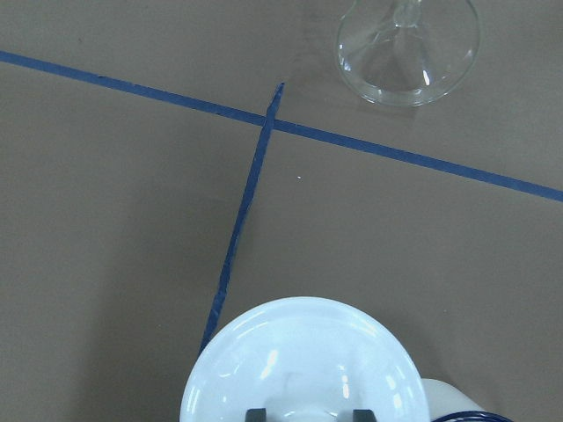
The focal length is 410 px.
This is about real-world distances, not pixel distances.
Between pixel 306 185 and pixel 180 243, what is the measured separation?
0.126m

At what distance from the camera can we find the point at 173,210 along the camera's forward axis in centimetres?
37.5

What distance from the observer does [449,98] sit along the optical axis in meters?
0.382

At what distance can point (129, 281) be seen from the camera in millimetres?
369

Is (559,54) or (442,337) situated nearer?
(442,337)

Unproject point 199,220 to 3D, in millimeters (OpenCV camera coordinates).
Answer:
(-75, 6, 373)

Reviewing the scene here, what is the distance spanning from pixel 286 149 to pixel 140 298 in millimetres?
189

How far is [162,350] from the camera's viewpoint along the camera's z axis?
1.184ft

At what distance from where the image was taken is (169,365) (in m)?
0.359

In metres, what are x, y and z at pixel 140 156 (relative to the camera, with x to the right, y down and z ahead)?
(-0.132, -0.053, 0.381)

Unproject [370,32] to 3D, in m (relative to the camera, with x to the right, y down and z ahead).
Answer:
(0.084, -0.172, 0.389)

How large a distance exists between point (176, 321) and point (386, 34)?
33.0cm

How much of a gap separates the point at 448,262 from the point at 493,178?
8.8 centimetres

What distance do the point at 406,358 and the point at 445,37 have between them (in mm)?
334

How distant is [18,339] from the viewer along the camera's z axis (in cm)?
36.5

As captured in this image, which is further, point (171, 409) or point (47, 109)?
point (47, 109)

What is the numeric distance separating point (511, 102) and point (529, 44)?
61 millimetres

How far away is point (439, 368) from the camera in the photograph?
358 millimetres

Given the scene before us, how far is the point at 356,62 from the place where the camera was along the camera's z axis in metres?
0.386

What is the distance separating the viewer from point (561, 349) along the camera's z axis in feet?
1.176
